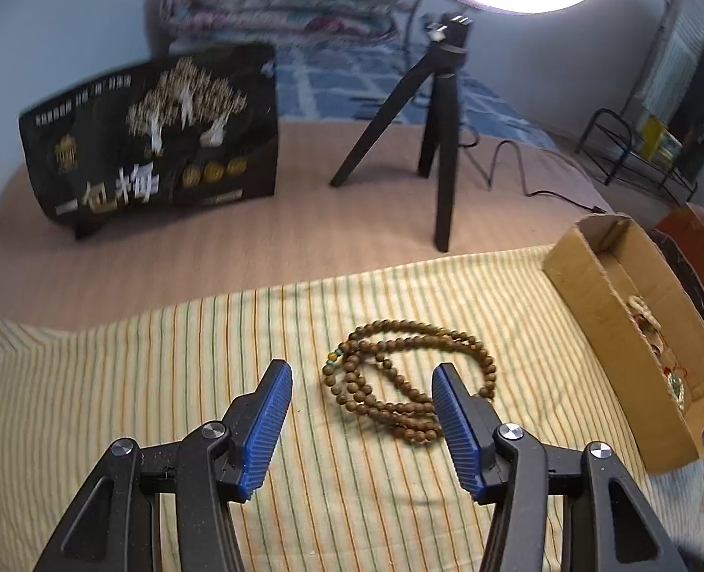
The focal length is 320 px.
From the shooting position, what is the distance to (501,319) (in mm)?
241

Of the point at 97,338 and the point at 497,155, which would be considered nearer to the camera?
the point at 97,338

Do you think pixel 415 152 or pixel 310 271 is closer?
pixel 310 271

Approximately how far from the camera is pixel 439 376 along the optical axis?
10.5 cm

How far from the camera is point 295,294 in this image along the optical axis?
0.226 metres

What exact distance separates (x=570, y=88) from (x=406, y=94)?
202.1 centimetres

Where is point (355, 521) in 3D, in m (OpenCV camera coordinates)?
(0.001, 0.130, 0.144)

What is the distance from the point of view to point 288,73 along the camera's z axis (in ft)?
1.858

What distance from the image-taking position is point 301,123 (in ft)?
1.304

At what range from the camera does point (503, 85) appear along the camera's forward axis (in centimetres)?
139.5

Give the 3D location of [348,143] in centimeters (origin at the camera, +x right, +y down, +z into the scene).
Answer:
(-0.5, -17.9, 37.8)

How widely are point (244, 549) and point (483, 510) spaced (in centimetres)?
14.3

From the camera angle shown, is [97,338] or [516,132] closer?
[97,338]

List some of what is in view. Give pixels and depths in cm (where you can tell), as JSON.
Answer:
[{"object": "cardboard box", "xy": [593, 292], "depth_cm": 21.9}, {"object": "dark printed bag", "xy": [160, 135], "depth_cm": 20.2}, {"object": "brown bead necklace", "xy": [400, 381]}, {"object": "black tripod", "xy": [437, 130]}, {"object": "striped cloth", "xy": [149, 375], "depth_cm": 17.3}]

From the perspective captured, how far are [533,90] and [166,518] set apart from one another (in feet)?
7.062

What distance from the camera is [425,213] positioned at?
0.316m

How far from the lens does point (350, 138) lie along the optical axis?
388 mm

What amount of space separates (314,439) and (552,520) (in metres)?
0.178
